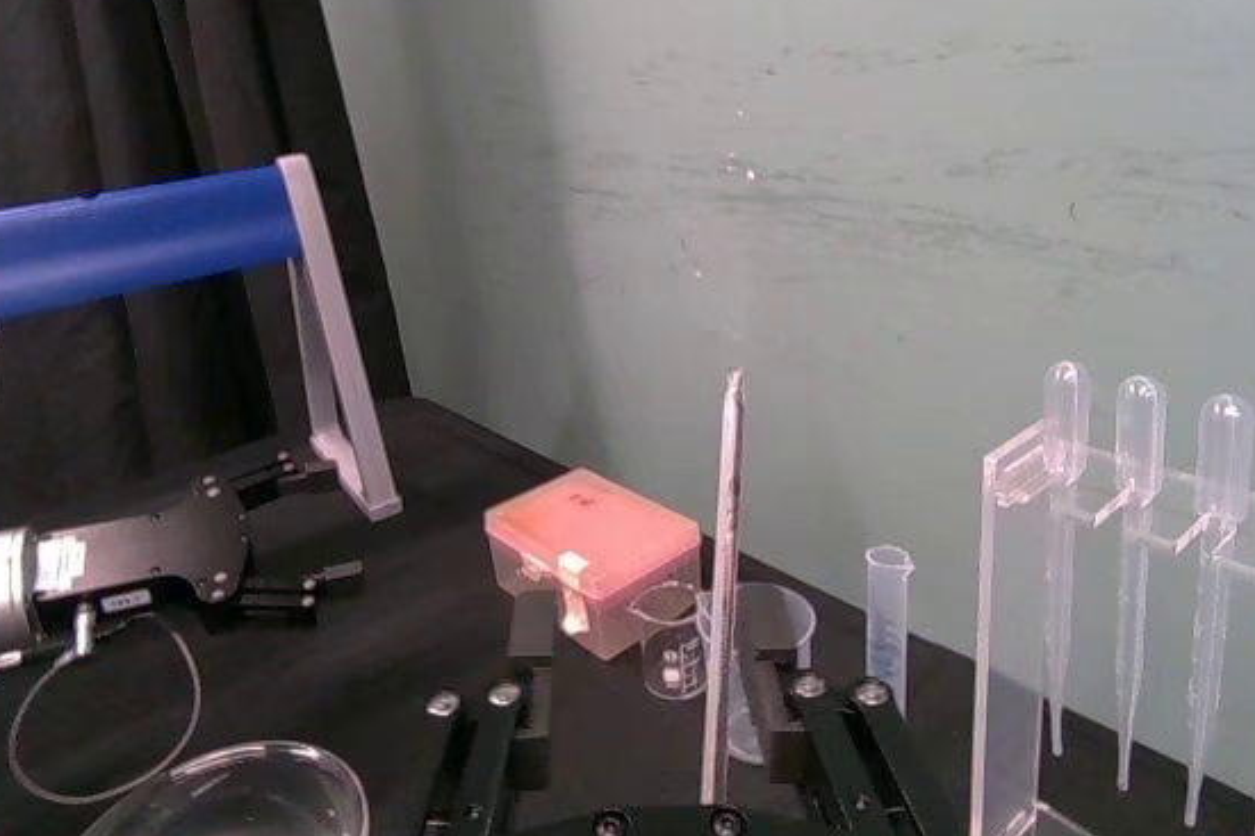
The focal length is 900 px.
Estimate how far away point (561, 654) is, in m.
0.523
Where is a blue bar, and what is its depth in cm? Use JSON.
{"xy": [19, 260], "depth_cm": 58.0}
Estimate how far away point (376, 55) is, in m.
1.413
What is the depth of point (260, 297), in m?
1.041
